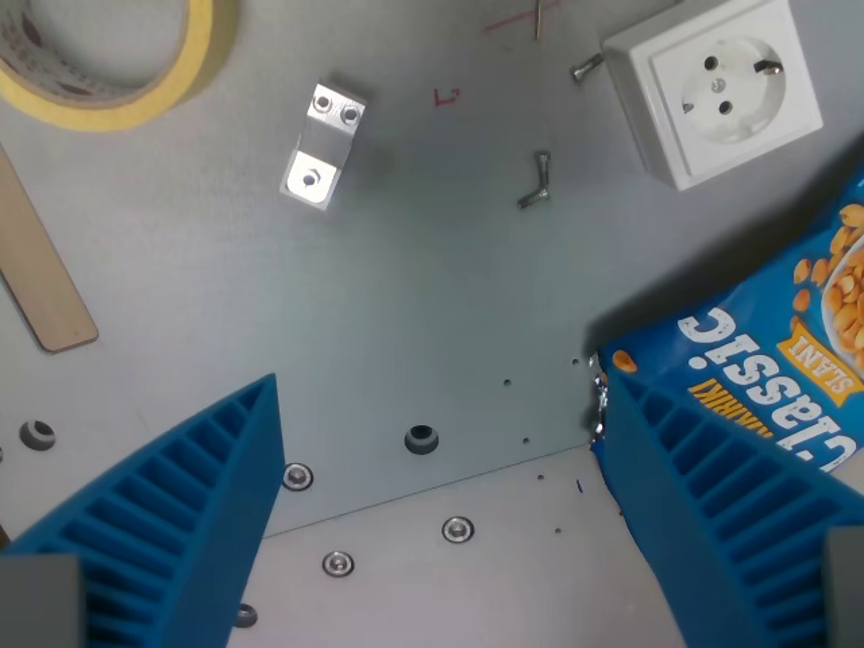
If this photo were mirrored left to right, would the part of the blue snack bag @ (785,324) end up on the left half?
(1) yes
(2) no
1

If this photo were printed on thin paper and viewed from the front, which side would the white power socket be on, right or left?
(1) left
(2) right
2

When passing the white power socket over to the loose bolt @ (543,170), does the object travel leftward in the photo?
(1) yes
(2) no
1

